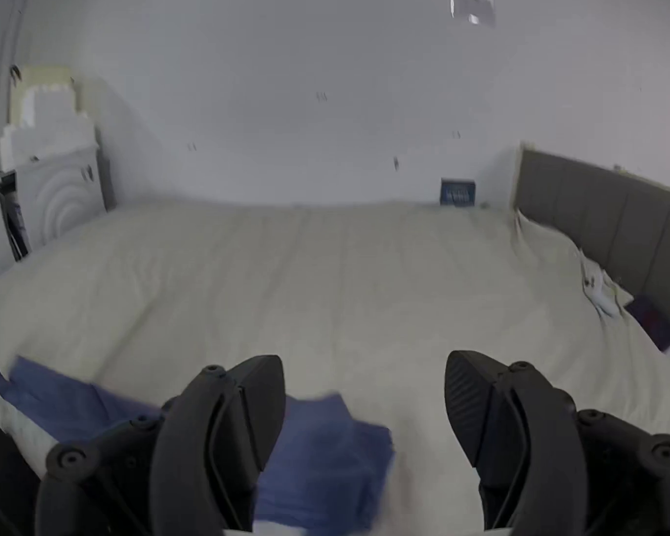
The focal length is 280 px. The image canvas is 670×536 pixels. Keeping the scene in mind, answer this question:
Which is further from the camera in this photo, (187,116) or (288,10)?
(187,116)

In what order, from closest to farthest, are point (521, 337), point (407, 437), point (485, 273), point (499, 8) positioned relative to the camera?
1. point (407, 437)
2. point (521, 337)
3. point (485, 273)
4. point (499, 8)

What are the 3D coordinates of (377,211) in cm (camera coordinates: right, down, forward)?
(17.1, -23.0, 111.4)

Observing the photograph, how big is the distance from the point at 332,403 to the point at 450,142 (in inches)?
46.27

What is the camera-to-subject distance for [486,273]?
657 millimetres

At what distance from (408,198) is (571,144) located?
99.7 centimetres

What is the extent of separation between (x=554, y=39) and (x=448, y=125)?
0.83 meters

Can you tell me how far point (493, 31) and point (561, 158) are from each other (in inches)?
27.60

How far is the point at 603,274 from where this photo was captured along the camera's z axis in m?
0.53

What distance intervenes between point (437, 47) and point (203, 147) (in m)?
1.18

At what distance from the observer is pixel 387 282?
64.8 centimetres

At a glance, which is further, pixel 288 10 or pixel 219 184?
pixel 219 184

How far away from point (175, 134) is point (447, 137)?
131.2 centimetres

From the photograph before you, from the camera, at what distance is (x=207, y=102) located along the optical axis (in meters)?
1.06

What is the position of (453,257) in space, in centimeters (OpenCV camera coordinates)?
(33.9, -2.6, 75.0)

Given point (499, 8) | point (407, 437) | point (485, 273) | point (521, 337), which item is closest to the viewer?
point (407, 437)

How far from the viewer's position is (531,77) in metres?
0.89

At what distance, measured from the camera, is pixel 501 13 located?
0.75 metres

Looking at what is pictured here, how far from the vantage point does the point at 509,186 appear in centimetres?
116.2

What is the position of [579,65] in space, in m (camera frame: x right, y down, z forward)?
(1.284, -1.049, 0.791)

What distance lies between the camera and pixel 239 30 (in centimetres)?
89.1

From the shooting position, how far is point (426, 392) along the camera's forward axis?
0.39 meters
